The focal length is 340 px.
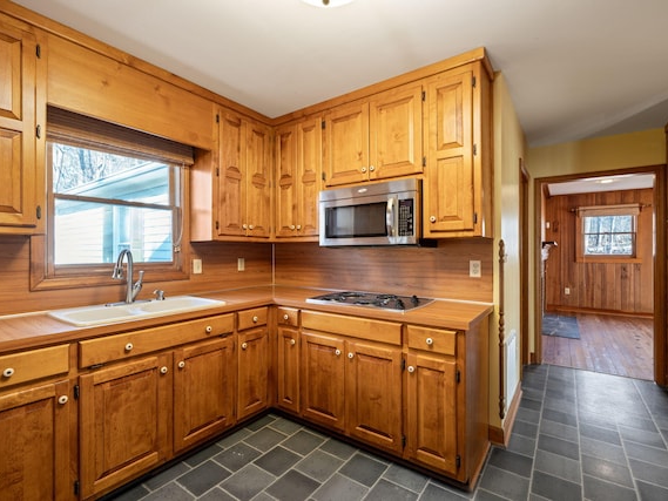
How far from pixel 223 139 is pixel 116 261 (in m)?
1.16

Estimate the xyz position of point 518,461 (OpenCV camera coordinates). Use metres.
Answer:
(1.10, 1.26, 2.03)

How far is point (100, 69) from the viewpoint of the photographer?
1.91m

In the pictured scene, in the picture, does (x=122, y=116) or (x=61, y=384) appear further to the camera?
(x=122, y=116)

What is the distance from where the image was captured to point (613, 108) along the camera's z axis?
277 centimetres

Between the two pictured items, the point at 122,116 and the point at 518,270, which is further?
the point at 518,270

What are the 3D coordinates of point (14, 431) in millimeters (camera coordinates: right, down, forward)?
(-1290, 730, 1365)

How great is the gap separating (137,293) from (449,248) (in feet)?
7.13

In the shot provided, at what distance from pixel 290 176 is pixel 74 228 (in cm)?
156

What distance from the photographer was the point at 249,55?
2.05m

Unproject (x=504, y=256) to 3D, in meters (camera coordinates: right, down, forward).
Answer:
(1.16, 0.04, 2.32)

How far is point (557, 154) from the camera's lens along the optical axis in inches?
141

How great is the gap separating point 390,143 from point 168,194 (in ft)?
5.61

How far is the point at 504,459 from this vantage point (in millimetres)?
2056

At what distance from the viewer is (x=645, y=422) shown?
97.6 inches

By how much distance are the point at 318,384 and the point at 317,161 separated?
168 centimetres

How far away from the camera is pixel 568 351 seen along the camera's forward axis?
13.6ft

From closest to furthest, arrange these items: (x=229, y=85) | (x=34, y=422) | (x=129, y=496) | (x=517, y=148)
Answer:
(x=34, y=422), (x=129, y=496), (x=229, y=85), (x=517, y=148)

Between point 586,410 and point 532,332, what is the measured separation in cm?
108

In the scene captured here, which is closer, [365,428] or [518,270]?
[365,428]

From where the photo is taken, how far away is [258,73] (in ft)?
7.40

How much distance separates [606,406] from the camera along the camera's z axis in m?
2.73

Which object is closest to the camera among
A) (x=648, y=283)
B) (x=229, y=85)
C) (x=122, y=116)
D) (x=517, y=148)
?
(x=122, y=116)
